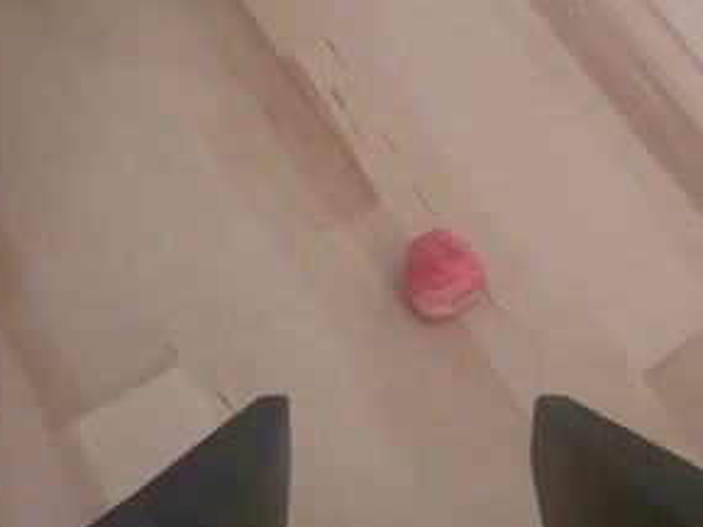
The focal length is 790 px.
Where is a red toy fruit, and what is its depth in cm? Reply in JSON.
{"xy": [443, 272], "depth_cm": 27.1}
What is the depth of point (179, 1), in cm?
32.2
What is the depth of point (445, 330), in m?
0.284
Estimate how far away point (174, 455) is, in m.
0.256
